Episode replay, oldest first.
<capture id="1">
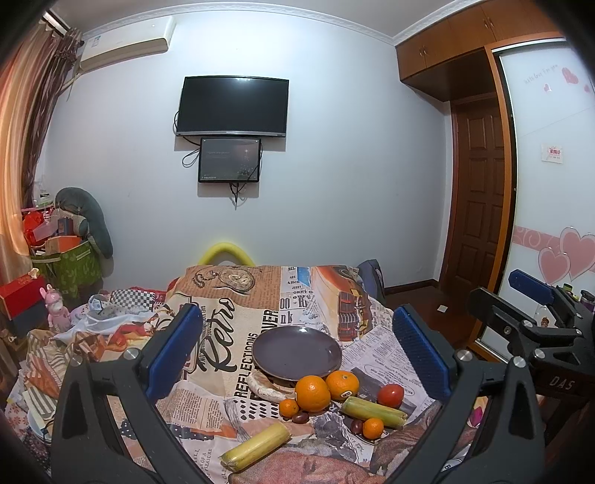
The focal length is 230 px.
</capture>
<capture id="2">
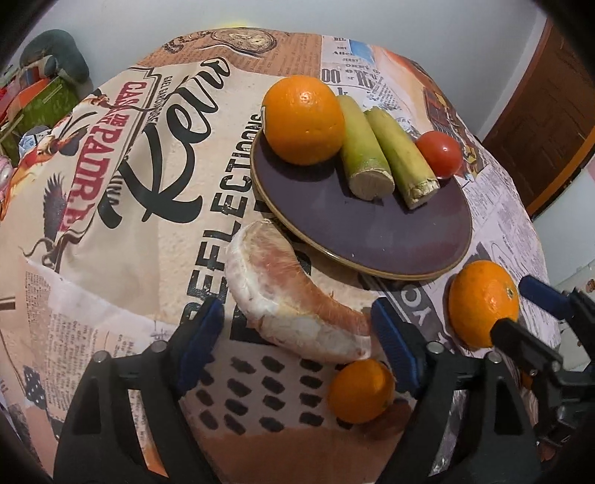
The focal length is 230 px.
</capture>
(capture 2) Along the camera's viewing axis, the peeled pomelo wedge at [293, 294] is 0.1 m out.
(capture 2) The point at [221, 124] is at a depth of 0.2 m.
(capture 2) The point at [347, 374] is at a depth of 0.1 m.
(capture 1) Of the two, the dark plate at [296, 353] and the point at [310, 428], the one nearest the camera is the point at [310, 428].
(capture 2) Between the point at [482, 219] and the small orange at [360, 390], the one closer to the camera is the small orange at [360, 390].
